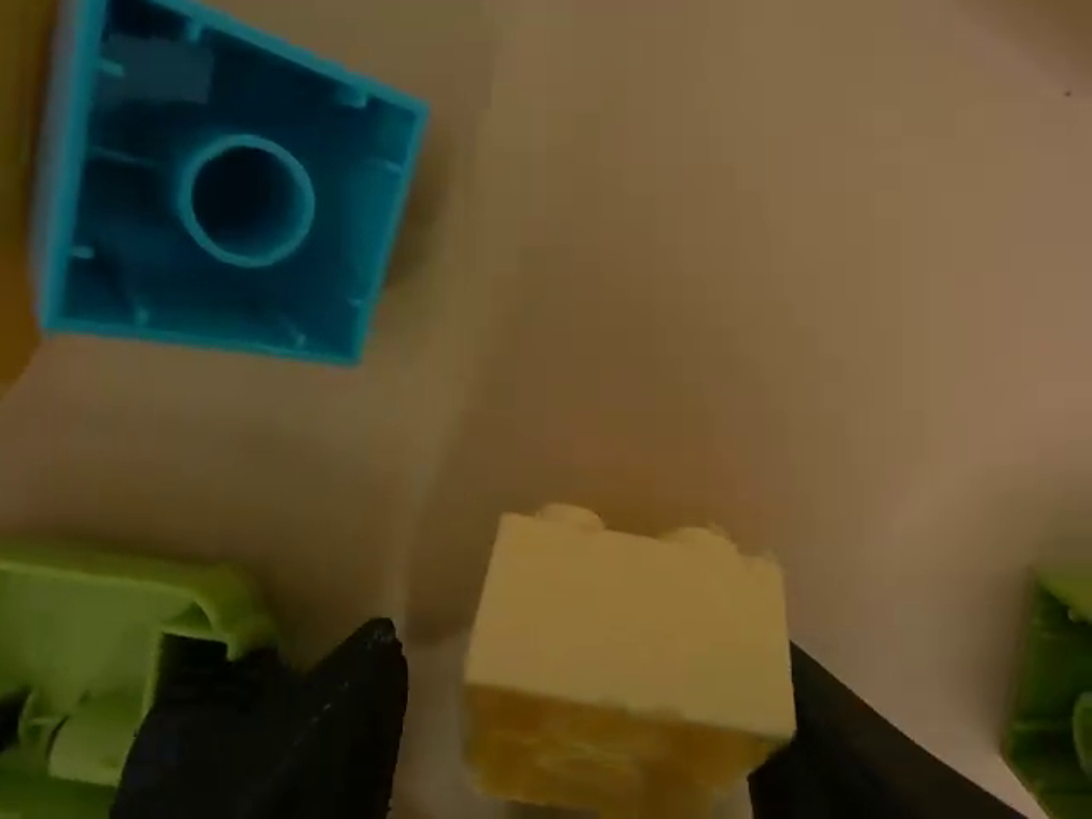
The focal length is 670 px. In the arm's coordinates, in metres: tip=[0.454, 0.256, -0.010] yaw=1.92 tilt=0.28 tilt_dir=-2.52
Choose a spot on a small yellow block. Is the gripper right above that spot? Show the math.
Small yellow block: pixel (627, 681)
Going straight down, the gripper lands at: (563, 657)
Offset right in the picture ~ 0.008 m
Offset up in the picture ~ 0.014 m (measured in the arm's xy plane; from this camera angle, the point appears below the landing spot)
Picture right, in the arm's axes = (cos(yaw), sin(yaw)) = (cos(1.92), sin(1.92)) = (-0.342, 0.940)
Picture up, in the arm's axes = (-sin(yaw), cos(yaw)) = (-0.940, -0.342)
Move = offset right * picture right + offset up * picture up = 0.008 * (-0.342, 0.940) + 0.014 * (-0.940, -0.342) = (-0.016, 0.003) m
New position = tip + move = (0.454, 0.256) + (-0.016, 0.003) = (0.438, 0.259) m
Distance to move = sqrt((-0.016)**2 + 0.003**2) = 0.016 m
Lined up (within 0.02 m)? 0.016 < 0.02, so yes
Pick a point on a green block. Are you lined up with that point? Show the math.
Green block: pixel (1048, 737)
Going straight down, the gripper lands at: (563, 657)
Offset right in the picture ~ 0.074 m
Offset up in the picture ~ -0.016 m
Picture right, in the arm's axes = (cos(yaw), sin(yaw)) = (cos(1.92), sin(1.92)) = (-0.342, 0.940)
Picture up, in the arm's axes = (-sin(yaw), cos(yaw)) = (-0.940, -0.342)
Move = offset right * picture right + offset up * picture up = 0.074 * (-0.342, 0.940) + (-0.016) * (-0.940, -0.342) = (-0.010, 0.075) m
New position = tip + move = (0.454, 0.256) + (-0.010, 0.075) = (0.444, 0.331) m
Distance to move = sqrt((-0.010)**2 + 0.075**2) = 0.076 m
Lined up (within 0.02 m)? 0.076 >= 0.02, so no
